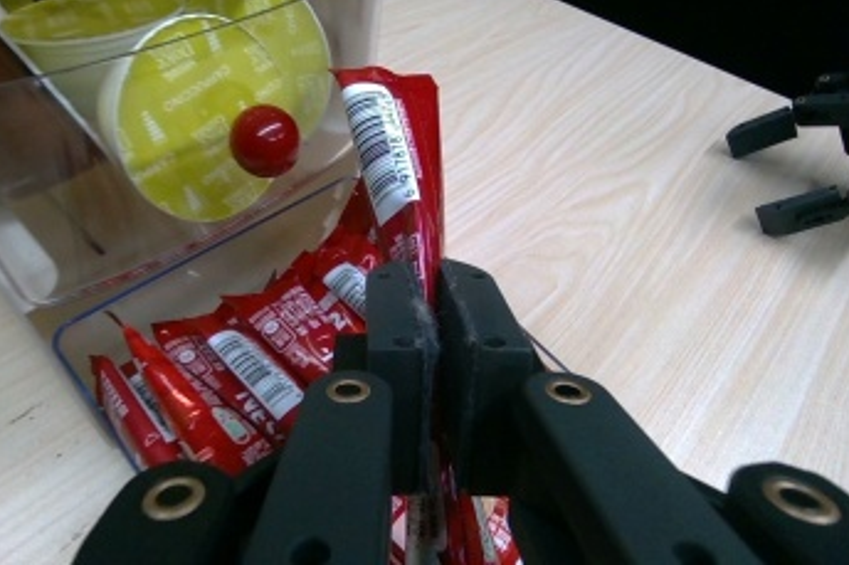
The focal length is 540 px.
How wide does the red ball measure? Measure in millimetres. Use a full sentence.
To fit around the red ball, the fingers should spread 16 mm.

